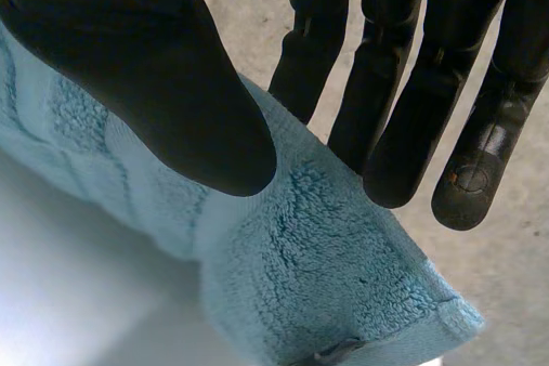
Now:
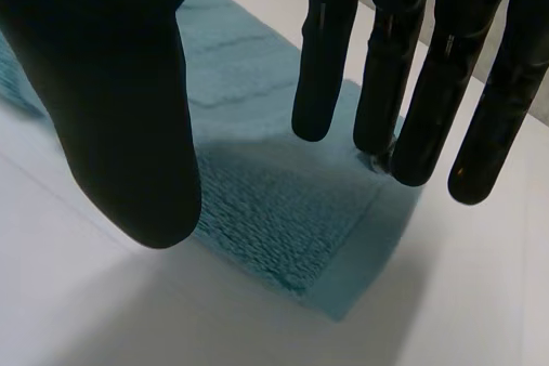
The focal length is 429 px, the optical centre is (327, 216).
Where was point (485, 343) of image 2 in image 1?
out of view
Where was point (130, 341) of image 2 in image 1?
out of view
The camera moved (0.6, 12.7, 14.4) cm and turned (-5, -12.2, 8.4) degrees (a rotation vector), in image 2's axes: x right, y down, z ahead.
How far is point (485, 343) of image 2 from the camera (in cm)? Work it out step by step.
Match in image 1: out of view, so can't triangulate
Depth ≈ 20.5 cm
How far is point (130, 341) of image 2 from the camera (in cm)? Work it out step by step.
Match in image 1: out of view, so can't triangulate
Depth ≈ 13.0 cm
